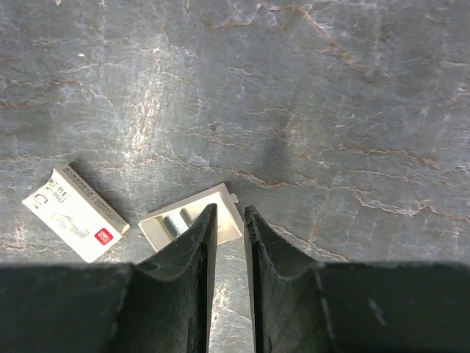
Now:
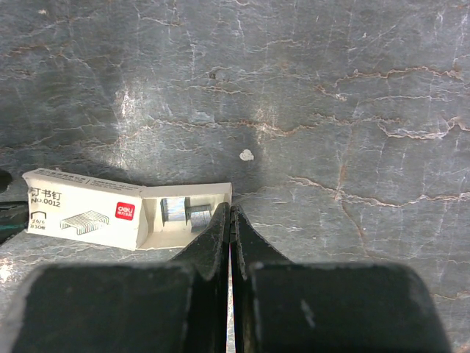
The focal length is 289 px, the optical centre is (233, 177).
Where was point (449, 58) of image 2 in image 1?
[428, 148]
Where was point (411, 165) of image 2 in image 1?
[380, 233]
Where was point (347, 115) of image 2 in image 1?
[327, 181]
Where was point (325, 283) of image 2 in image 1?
on the gripper
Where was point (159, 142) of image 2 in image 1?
[159, 174]
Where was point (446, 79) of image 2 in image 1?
[423, 166]
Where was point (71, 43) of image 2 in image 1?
[100, 82]
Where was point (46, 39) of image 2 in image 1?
[80, 76]
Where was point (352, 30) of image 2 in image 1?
[342, 110]
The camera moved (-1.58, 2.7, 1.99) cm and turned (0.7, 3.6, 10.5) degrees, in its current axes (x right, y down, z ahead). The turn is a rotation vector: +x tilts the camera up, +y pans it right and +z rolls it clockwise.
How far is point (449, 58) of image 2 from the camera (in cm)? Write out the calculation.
Same point in image 1: (428, 148)
Lens distortion: small
Corrected for the turn = (428, 148) rotated by (-0.7, -3.6, -10.5) degrees = (395, 121)
Disparity in y = 121 − 58 = 63 px
Pixels from centre = 121 − 177 = -56 px
Depth = (focal length × move down − pixels from centre × move ahead) ÷ disparity = (289 × 2.7 − (-56) × 1.99) ÷ 63 = (780.3 − (-111.44)) ÷ 63 = 891.74 ÷ 63 = 14.2 cm
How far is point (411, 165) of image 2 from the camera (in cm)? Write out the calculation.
Same point in image 1: (380, 233)
Lens distortion: small
Corrected for the turn = (380, 233) rotated by (-0.7, -3.6, -10.5) degrees = (366, 210)
Disparity in x = 366 − 411 = -45 px
Pixels from centre = 366 − 233 = 133 px
Depth = (focal length × move right − pixels from centre × move ahead) ÷ disparity = (289 × (-1.58) − 133 × 1.99) ÷ (-45) = (-456.62 − 264.67) ÷ (-45) = -721.29 ÷ (-45) = 16.0 cm
